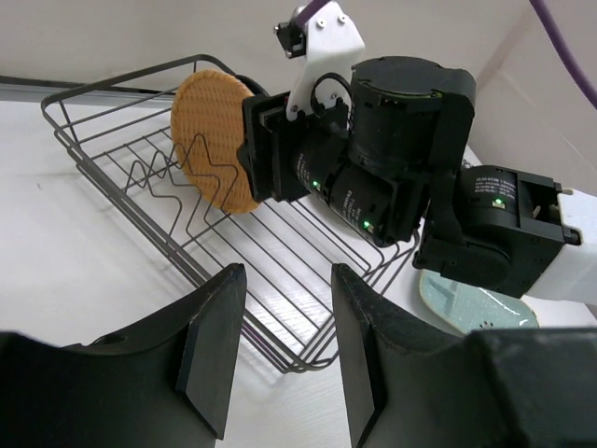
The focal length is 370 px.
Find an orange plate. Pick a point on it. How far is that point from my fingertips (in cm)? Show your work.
Where the fingertips would meet: at (286, 269), depth ≈ 14.9 cm
Orange plate: at (210, 139), depth ≈ 47.0 cm
Ahead = object depth − fingertip depth = 47.0 − 14.9 = 32.1 cm
Right of the fingertips ≈ -11.1 cm
Down from the fingertips ≈ -13.2 cm
Straight-line distance = √(ahead² + right² + down²) = √(32.1² + (-11.1)² + (-13.2)²) = 36.4 cm
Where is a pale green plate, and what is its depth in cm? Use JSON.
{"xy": [466, 304], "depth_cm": 56.7}
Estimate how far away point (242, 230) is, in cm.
50.4
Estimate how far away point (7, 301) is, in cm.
36.1
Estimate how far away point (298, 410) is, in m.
0.403
